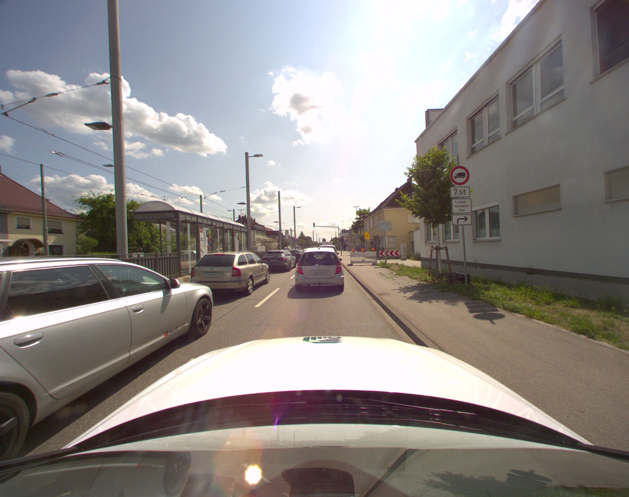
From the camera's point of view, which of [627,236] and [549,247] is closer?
[627,236]

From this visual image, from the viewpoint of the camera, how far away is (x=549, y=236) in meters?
8.68

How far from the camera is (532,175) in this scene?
925 cm

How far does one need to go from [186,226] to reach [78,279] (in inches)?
412

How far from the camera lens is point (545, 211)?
28.7 ft

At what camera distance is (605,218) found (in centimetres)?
695

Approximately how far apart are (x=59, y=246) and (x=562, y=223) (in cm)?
4509

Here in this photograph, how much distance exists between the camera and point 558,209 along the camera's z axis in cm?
829

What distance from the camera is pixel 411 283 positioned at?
8603 millimetres

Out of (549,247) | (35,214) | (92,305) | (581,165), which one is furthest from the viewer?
(35,214)

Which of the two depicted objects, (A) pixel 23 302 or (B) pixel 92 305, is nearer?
(B) pixel 92 305

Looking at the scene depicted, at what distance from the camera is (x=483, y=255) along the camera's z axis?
1224 cm

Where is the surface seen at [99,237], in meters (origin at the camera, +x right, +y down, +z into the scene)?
(-30.43, -1.24, 32.61)

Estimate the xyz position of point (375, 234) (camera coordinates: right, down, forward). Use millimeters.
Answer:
(8107, -1792, 33751)

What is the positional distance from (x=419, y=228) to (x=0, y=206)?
132 feet

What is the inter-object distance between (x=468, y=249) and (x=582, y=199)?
242 inches

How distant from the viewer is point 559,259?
833 cm

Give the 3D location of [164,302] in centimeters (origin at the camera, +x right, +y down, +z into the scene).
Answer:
(-210, 75, 320)

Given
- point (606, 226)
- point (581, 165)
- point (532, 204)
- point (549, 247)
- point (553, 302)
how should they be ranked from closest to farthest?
point (553, 302) → point (606, 226) → point (581, 165) → point (549, 247) → point (532, 204)

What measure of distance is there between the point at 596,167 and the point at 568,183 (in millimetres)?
862

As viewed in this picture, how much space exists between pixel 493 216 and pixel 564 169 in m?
4.14

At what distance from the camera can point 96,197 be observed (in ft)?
107

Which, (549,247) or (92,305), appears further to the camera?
(549,247)
